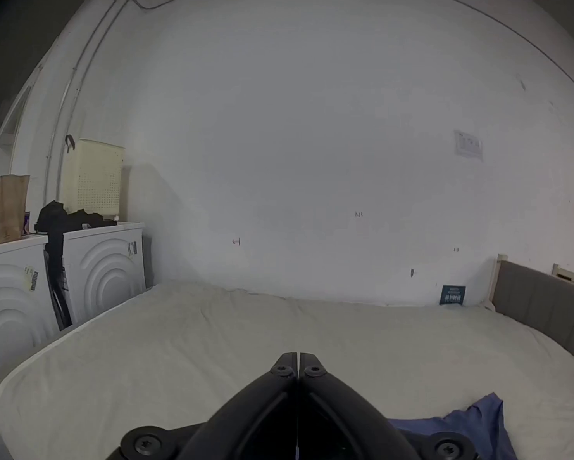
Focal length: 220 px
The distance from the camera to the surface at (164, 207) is 128cm.
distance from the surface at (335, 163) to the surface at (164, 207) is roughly 105cm
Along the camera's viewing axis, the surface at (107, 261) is 88cm out.
